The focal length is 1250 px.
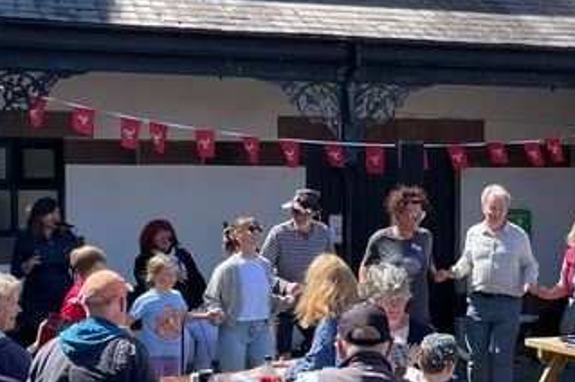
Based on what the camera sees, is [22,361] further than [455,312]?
No

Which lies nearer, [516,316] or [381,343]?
[381,343]

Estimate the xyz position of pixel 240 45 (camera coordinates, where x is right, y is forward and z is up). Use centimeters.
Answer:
(-38, 1048, 120)

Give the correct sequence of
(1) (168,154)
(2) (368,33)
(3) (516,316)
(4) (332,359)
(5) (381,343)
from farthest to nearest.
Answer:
(1) (168,154), (2) (368,33), (3) (516,316), (4) (332,359), (5) (381,343)

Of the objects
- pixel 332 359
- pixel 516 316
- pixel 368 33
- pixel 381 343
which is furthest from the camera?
pixel 368 33

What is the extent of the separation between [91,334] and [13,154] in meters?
7.64

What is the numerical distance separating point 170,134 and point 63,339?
7.69 m

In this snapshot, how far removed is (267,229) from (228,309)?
4586 mm

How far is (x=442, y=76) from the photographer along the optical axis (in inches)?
436

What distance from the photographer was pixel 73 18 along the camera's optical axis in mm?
10026

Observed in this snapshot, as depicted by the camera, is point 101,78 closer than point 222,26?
No

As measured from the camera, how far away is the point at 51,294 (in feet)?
30.8

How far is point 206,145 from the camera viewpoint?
1087cm

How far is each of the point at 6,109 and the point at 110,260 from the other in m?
2.85

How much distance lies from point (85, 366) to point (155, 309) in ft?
8.54

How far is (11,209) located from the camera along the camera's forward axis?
12.6m

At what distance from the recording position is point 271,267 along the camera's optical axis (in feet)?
29.3

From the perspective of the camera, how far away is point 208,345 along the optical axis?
903 cm

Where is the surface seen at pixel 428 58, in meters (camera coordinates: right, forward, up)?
(1.24, 10.94, 1.17)

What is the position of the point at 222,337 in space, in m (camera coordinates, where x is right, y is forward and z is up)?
(-0.43, 8.54, -1.00)

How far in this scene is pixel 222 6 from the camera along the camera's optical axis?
10911 millimetres

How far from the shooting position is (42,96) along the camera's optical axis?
10.2m

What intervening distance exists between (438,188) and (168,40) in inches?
180
